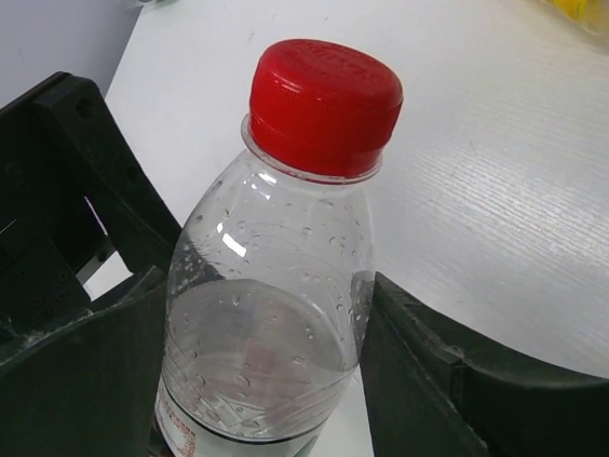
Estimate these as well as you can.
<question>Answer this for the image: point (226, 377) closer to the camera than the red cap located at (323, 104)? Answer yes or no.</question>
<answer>no</answer>
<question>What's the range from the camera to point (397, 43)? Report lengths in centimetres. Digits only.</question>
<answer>41.4</answer>
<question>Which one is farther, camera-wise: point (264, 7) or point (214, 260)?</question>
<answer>point (264, 7)</answer>
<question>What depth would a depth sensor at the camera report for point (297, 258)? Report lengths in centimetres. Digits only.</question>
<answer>11.1</answer>
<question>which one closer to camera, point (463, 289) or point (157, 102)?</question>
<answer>point (463, 289)</answer>
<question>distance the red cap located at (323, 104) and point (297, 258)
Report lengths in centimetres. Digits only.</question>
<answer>3.7</answer>
